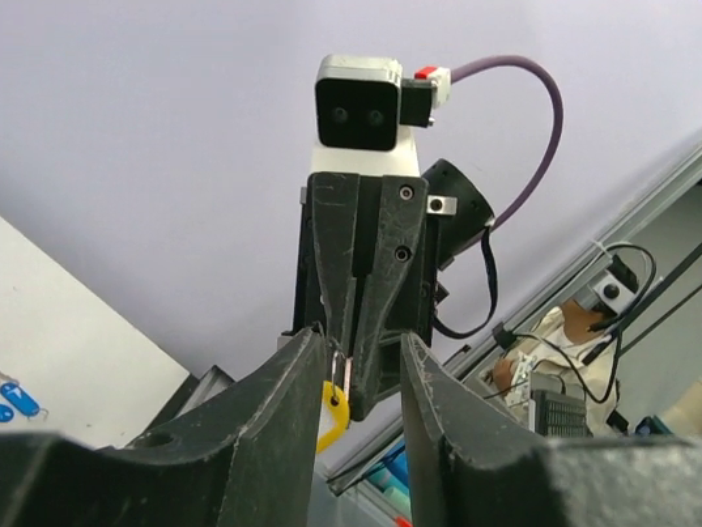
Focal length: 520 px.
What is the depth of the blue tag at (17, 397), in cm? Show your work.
Physical span ≈ 5.1 cm
Endpoints: (3, 383), (35, 415)
Span in pixels = √((35 − 3)² + (415 − 383)²) = 45 px
Distance from the camera = focal length × physical span ÷ span in pixels = 520 × 5.1 ÷ 45 = 58.9 cm
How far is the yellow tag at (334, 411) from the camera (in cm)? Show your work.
Physical span ≈ 1.9 cm
Endpoints: (331, 444), (337, 388)
Span in pixels = √((337 − 331)² + (444 − 388)²) = 56 px
Distance from the camera = focal length × physical span ÷ span in pixels = 520 × 1.9 ÷ 56 = 17.6 cm
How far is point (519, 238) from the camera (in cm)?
80.0
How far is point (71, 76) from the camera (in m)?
0.753
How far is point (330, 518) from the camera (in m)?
0.831
